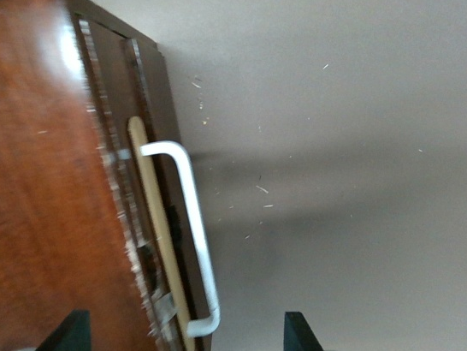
According to the wrist camera, the white bar handle at x=200, y=236 sits relative to the claw's center line at 2.8cm up.
From the end effector fingertips to the drawer at x=151, y=248 it is 7.5cm.
The approach depth from the fingertips to the white bar handle at x=200, y=236 is about 8.8cm.
